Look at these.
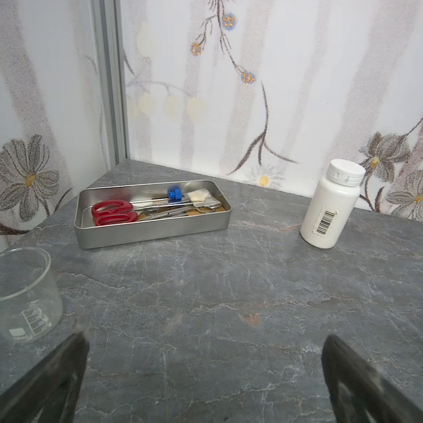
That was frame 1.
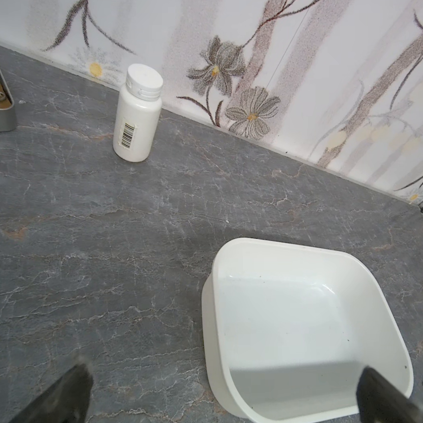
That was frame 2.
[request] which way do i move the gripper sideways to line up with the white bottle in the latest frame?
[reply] left
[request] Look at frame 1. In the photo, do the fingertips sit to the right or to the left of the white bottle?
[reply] left
